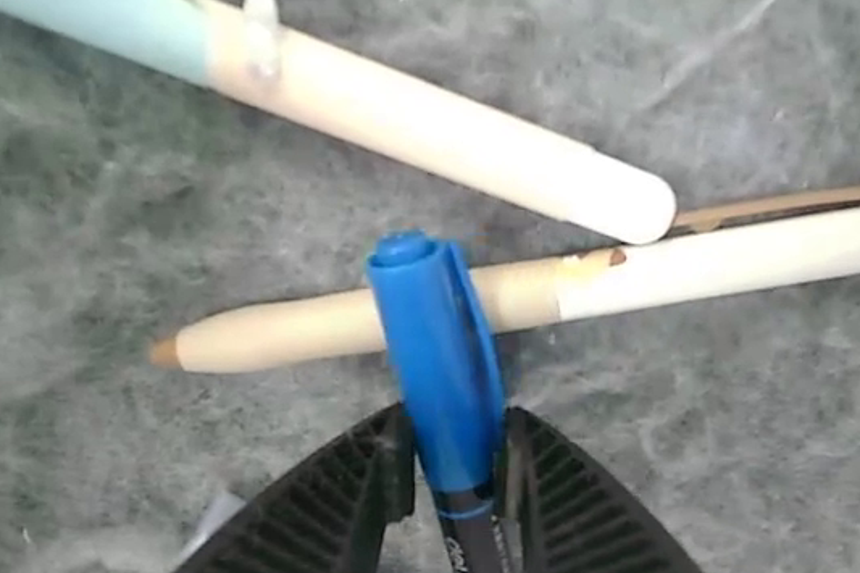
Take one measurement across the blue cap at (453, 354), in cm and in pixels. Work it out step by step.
Real size ~ 1.7 cm
Edges: (395, 372), (493, 343)
Apparent size = sqrt((493 - 395)**2 + (372 - 343)**2) = 102 px
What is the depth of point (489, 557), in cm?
12.4
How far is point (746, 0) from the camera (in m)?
0.114
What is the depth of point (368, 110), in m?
0.109
